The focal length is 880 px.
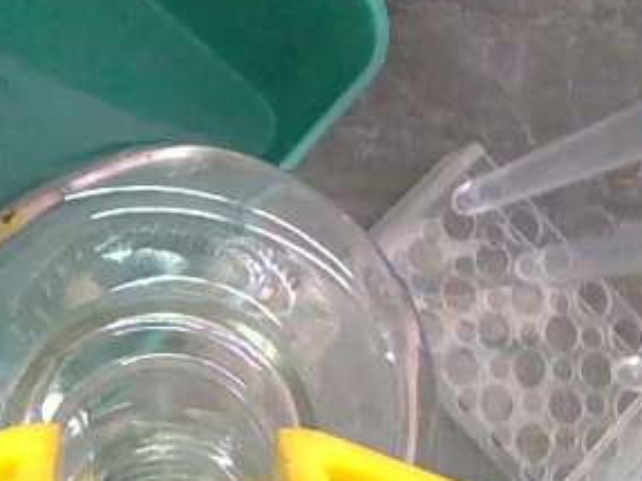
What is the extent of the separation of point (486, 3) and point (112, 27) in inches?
6.65

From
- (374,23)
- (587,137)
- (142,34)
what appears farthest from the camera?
(142,34)

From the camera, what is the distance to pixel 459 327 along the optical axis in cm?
36.9

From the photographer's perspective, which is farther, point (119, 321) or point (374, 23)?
point (374, 23)

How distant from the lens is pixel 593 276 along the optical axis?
1.136 feet

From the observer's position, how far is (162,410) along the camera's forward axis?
10.0cm

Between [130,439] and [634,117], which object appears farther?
[634,117]

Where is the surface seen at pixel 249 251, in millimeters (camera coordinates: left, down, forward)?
(9, 1, 114)

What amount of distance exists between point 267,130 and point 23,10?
115mm

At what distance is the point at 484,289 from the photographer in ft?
1.229

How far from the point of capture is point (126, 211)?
4.44 inches

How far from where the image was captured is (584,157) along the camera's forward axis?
284 mm

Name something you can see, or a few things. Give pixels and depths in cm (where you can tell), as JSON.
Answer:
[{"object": "clear glass flask", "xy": [150, 309]}, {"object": "perforated rack", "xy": [531, 354], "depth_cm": 37.2}, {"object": "open teal case", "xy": [341, 41], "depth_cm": 27.7}]

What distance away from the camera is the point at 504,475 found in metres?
0.378

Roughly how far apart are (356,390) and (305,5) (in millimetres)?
192

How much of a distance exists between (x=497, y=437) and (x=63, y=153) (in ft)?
0.681

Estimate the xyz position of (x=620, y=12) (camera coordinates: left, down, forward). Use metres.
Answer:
(-0.136, -0.106, 0.417)

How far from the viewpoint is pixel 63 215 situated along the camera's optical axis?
11.3 cm
